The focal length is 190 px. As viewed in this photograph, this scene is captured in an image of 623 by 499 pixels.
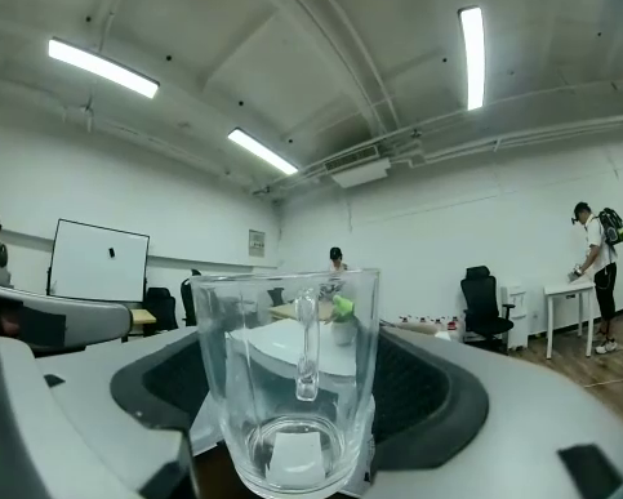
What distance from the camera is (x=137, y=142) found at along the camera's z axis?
205.0 centimetres

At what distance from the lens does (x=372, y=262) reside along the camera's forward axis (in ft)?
11.036

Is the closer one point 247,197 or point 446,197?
point 446,197

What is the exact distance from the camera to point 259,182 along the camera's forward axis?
3.774 metres

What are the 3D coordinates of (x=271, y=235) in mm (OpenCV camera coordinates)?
(-939, -331, 4500)

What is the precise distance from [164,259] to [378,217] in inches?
143.26

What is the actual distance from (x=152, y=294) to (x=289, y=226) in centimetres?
309.5

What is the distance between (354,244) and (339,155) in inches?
62.98

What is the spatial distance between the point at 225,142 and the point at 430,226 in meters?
3.628

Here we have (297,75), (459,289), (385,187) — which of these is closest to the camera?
(297,75)

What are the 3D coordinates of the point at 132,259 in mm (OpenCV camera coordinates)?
(-2314, 175, 1946)

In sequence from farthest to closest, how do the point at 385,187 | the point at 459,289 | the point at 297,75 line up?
the point at 385,187
the point at 459,289
the point at 297,75

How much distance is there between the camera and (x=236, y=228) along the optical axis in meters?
3.688

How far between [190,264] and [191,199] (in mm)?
1138

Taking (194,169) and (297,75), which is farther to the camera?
(194,169)

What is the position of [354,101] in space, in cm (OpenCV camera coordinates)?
(62.5, -201.7, 224.5)

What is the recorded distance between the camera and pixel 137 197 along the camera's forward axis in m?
2.163

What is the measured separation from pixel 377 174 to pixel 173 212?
3487 mm

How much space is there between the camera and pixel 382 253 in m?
3.284

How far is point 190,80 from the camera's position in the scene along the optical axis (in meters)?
1.602

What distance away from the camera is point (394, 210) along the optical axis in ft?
10.667

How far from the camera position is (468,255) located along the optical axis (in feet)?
8.296

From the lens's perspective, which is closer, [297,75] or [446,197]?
[297,75]
